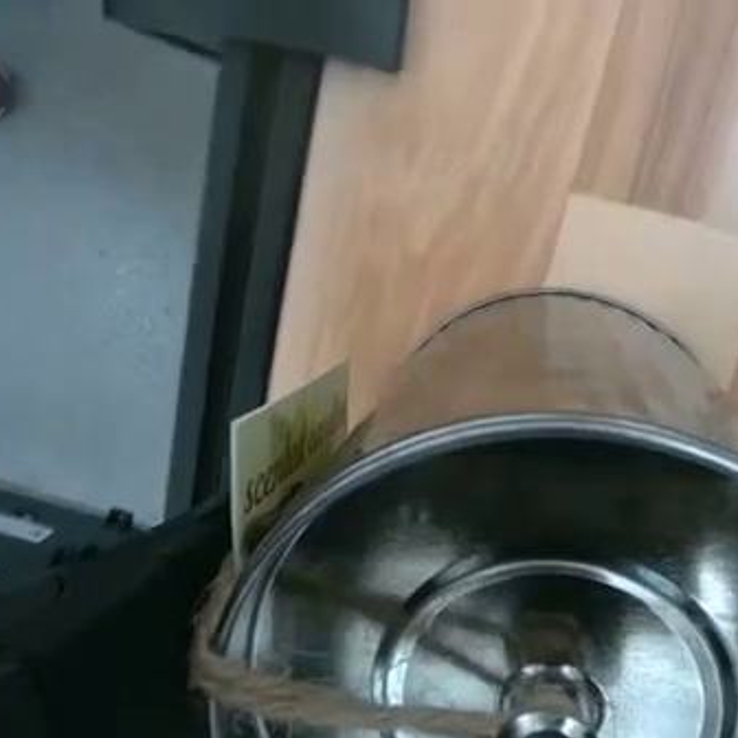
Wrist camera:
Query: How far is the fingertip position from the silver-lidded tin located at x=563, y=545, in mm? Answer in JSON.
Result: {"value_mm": 36}
